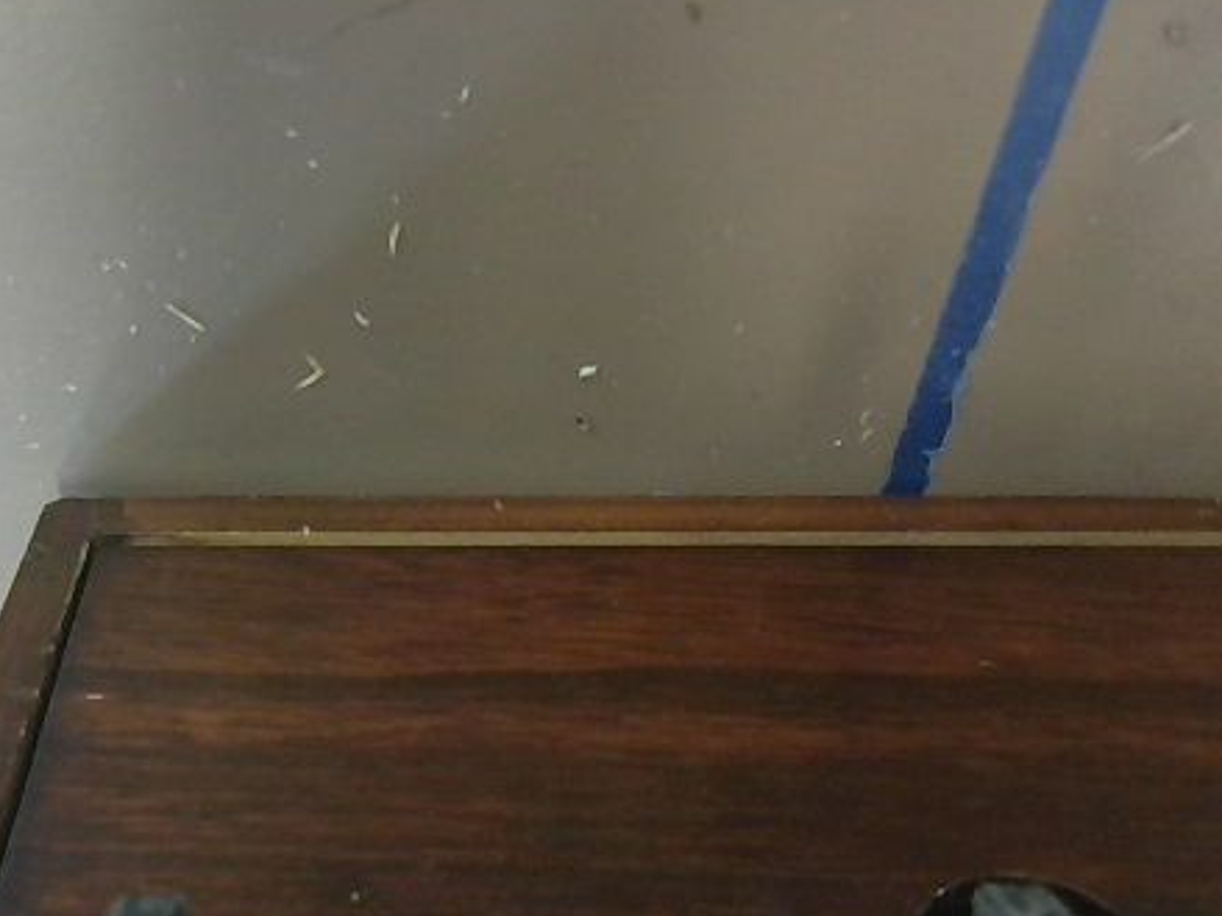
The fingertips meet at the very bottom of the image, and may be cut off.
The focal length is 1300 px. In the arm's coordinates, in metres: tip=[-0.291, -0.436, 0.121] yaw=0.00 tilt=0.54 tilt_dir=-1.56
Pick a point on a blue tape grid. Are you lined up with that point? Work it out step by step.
Blue tape grid: pixel (1039, 87)
Where the gripper would land: (542, 336)
Offset right in the picture ≈ 0.084 m
Offset up in the picture ≈ 0.045 m
Picture right, in the arm's axes = (cos(yaw), sin(yaw)) = (cos(0.00), sin(0.00)) = (1.000, 0.000)
Picture up, in the arm's axes = (-sin(yaw), cos(yaw)) = (0.000, 1.000)
Move = offset right · picture right + offset up · picture up = 0.084 · (1.000, 0.000) + 0.045 · (0.000, 1.000) = (0.084, 0.045) m
Target = tip + move = (-0.291, -0.436) + (0.084, 0.045) = (-0.207, -0.391) m
Length of the move = √(0.084² + 0.045²) = 0.095 m
Lined up (within 0.02 m)? 0.095 ≥ 0.02, so no
